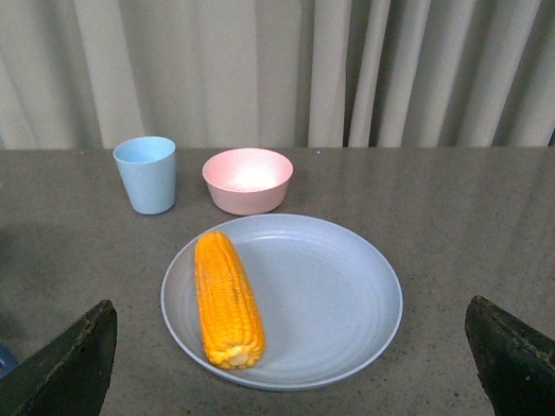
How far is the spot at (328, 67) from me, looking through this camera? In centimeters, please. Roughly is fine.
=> The spot at (328, 67) sits about 64 cm away.
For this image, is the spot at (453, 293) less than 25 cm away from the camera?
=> no
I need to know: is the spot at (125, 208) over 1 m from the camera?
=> no
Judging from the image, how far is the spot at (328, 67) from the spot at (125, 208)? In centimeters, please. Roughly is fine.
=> Just about 36 cm.
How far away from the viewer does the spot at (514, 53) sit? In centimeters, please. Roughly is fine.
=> Looks like 64 cm.
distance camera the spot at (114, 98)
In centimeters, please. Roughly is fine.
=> 65 cm.
